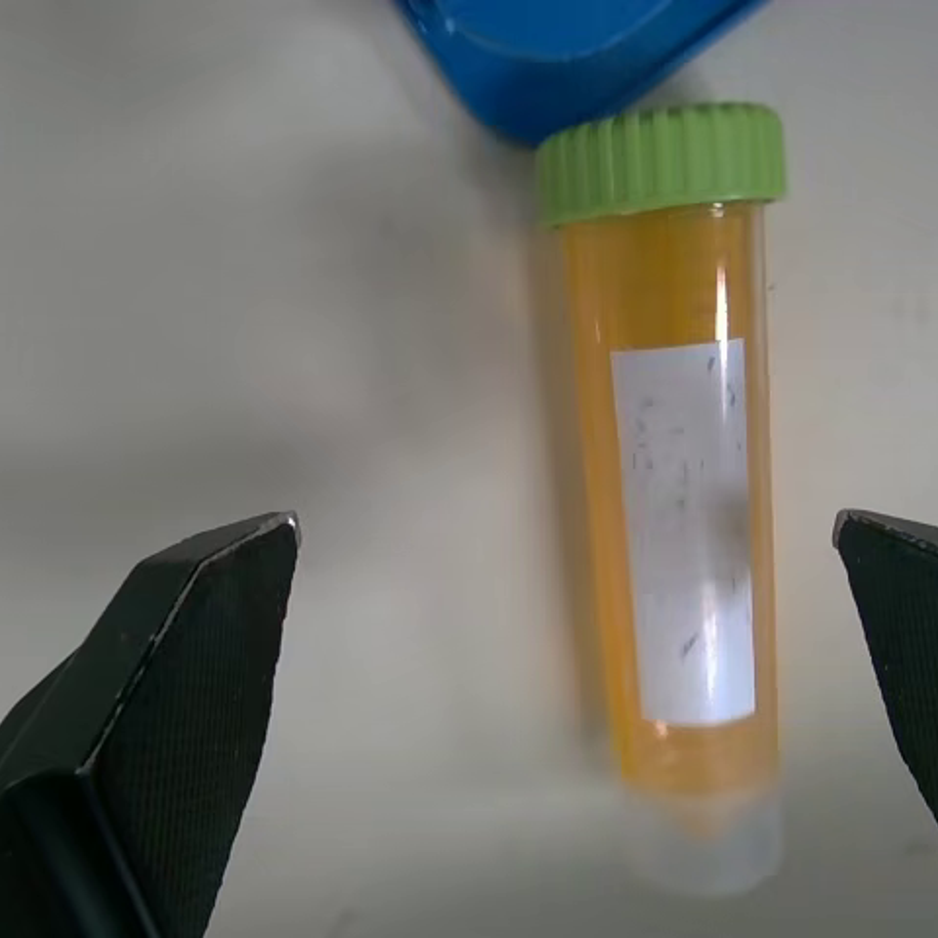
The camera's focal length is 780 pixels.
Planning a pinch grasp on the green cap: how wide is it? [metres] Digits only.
0.012
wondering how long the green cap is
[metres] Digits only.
0.033
